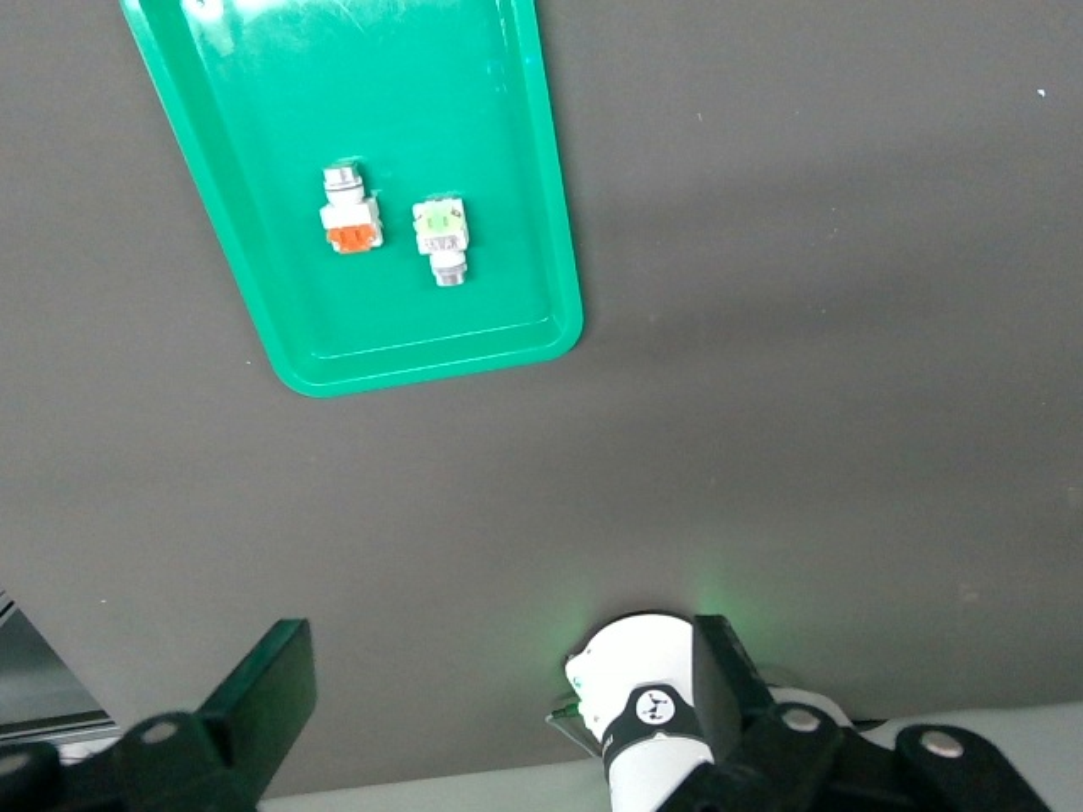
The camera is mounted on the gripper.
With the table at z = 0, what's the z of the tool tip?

The drop is 41.9 centimetres.

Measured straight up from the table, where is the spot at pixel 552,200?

Its height is 2.7 centimetres.

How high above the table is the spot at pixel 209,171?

It's 2.4 centimetres up.

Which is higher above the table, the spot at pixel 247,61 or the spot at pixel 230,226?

The spot at pixel 230,226 is higher.

